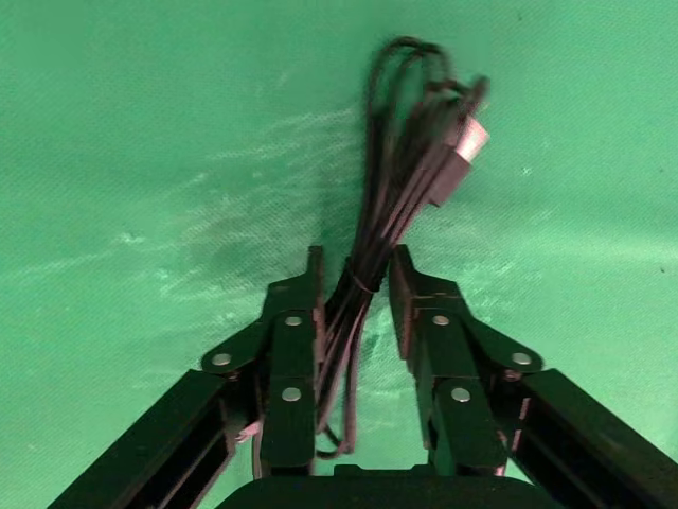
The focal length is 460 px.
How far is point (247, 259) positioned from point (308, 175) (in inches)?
1.32

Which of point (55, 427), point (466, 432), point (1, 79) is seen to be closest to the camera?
point (466, 432)

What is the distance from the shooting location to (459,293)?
12.0cm

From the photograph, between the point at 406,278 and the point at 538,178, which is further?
the point at 538,178

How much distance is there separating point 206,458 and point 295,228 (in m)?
0.080

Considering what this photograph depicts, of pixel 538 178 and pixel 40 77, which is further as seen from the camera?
pixel 538 178

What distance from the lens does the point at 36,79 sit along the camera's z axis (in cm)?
12.6

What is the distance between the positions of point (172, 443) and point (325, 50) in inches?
4.41

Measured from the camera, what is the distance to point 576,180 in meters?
0.160

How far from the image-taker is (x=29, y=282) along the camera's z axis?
14.1 centimetres

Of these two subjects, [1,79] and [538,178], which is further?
[538,178]

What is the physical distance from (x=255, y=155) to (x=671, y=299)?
0.550ft

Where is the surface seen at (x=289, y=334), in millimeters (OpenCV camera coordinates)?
(-11, 18, 101)

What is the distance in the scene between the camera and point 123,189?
0.138 metres

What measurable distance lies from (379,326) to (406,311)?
0.127 ft

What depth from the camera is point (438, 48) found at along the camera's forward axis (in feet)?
0.460

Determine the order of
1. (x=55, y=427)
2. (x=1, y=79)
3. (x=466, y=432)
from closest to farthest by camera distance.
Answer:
(x=466, y=432), (x=1, y=79), (x=55, y=427)

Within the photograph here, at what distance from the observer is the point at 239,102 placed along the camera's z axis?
136mm

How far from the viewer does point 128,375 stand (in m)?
0.155

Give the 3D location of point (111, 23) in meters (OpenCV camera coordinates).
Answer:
(-0.062, -0.063, 0.125)

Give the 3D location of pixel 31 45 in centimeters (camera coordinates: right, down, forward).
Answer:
(-8.4, -5.7, 12.4)

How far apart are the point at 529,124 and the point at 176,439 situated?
13.8 centimetres

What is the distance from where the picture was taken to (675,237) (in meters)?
0.173
